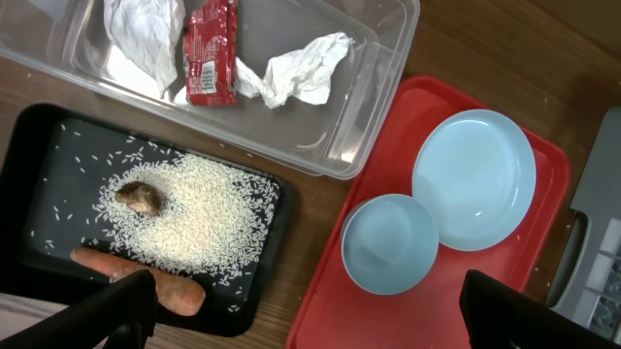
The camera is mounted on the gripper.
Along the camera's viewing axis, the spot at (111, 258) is 33.5 cm out.
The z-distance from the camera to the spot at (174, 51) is 33.0 cm.
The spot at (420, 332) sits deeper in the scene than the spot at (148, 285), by 33.9 cm.
